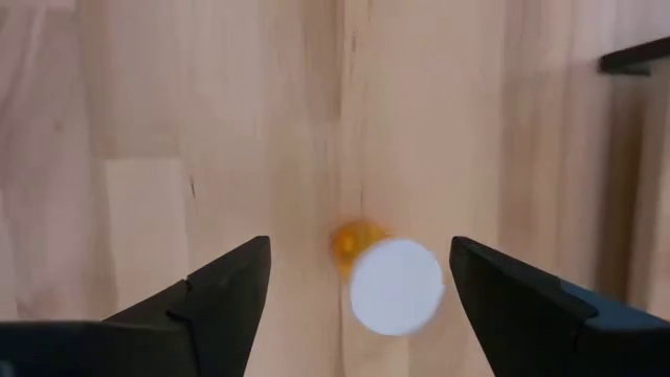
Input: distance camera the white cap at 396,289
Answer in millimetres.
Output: 154 millimetres.
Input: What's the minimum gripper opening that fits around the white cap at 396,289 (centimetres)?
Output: 4.4 centimetres.
